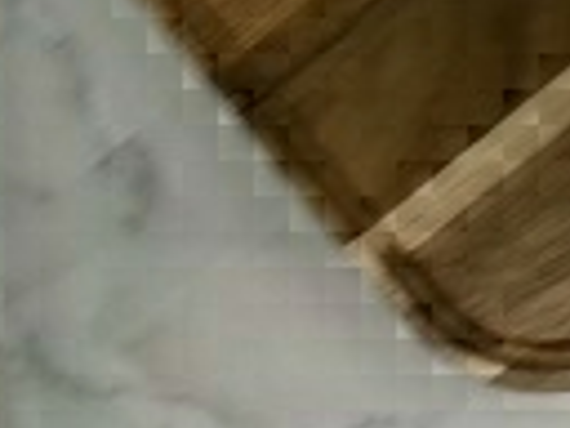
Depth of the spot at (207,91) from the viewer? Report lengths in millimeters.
483 millimeters
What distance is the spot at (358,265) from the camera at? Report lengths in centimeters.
45 centimeters
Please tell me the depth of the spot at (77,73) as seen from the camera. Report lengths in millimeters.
497 millimeters
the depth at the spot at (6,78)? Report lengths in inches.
20 inches
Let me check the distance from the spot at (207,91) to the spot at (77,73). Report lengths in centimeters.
5 centimeters
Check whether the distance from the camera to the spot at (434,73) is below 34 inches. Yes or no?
yes
